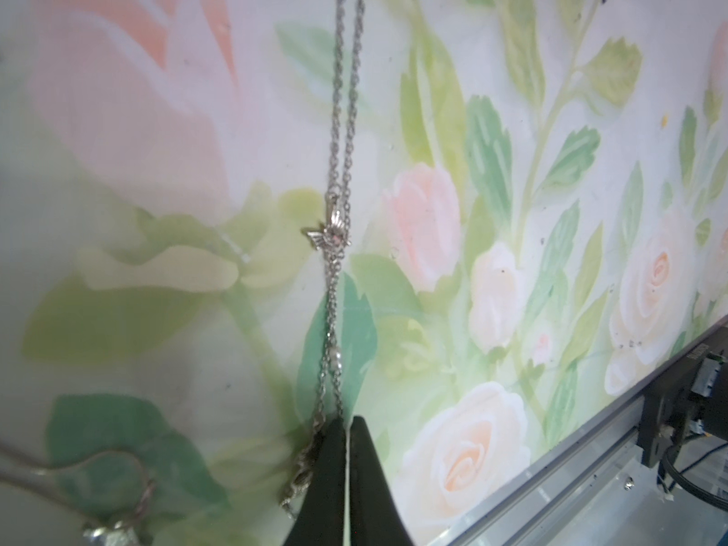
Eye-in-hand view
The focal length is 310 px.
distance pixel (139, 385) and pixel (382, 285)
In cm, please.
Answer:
Roughly 6.7cm
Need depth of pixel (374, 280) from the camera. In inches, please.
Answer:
Roughly 3.7in
